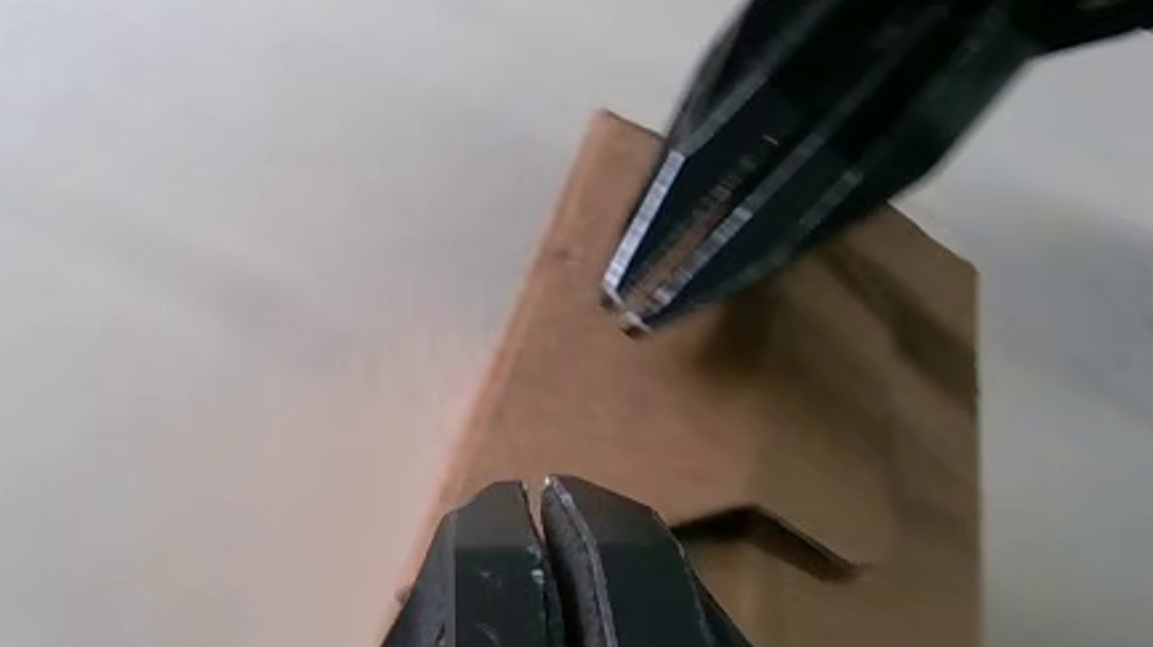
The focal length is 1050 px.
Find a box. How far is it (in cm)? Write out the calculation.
Pixel: (794, 419)
Opposite edges: (483, 390), (978, 594)
Size in the image = sqrt((978 - 483)^2 + (594 - 390)^2) = 535 px
True size: about 6.5 cm
Distance from the camera = focal length * true size / size in the image = 1050 * 6.5 / 535 = 12.8 cm
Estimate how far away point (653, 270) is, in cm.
12.9
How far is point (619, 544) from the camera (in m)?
0.075
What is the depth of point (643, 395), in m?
0.123
